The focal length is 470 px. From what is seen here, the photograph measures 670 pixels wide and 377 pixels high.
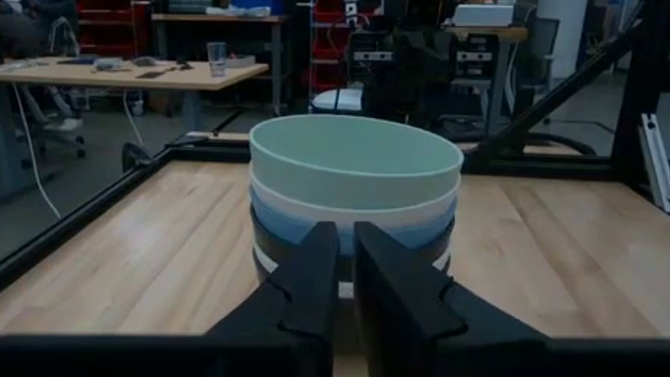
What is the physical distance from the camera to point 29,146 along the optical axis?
9.690 ft

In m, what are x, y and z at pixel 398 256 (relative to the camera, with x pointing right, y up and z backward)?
(0.011, -0.012, -0.086)

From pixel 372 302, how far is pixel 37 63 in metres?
3.227

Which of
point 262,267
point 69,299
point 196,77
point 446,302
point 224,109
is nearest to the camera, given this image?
point 446,302

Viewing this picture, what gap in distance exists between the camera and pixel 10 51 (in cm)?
276.4

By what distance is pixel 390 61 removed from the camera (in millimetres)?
572

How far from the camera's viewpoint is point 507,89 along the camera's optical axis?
2764 mm

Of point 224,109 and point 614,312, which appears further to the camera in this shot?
point 224,109

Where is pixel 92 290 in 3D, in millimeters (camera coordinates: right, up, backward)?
(-223, -93, -422)

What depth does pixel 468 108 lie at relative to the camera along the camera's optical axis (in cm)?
277.6

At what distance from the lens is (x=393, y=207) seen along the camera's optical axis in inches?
11.27

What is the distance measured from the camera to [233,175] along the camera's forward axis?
73.0 centimetres

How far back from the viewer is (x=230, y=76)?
7.389ft

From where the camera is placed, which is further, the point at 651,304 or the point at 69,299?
the point at 651,304

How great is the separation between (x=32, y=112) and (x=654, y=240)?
3438 millimetres

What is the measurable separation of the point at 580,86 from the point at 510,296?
42.0cm

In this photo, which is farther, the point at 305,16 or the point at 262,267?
the point at 305,16

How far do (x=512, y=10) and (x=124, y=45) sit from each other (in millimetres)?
3852

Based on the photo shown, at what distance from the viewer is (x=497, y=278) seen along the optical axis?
47.9 centimetres

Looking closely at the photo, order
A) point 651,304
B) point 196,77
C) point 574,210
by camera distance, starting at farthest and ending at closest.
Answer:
point 196,77 > point 574,210 > point 651,304

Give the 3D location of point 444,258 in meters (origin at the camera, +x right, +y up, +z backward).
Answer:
(0.076, -0.049, -0.340)

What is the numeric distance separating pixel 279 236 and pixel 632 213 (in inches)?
21.62

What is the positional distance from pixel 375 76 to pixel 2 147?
309.3cm
